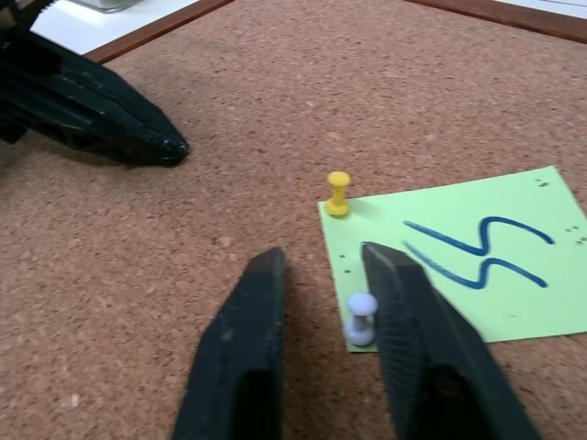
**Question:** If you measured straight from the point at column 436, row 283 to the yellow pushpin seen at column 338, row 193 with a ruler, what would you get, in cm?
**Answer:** 3.8 cm.

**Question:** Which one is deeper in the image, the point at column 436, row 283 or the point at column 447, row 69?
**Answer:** The point at column 447, row 69.

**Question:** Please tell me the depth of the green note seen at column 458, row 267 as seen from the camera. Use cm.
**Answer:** 10.3 cm.

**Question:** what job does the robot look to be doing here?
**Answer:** pinning or unpinning a note on corkboard

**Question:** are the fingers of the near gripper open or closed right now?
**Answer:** open, with a gap between the fingers

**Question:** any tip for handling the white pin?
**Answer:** Grip it by the head and keep it upright so the point doesn't bend or scratch anything.

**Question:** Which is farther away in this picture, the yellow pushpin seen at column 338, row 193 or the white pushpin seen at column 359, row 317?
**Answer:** The yellow pushpin.

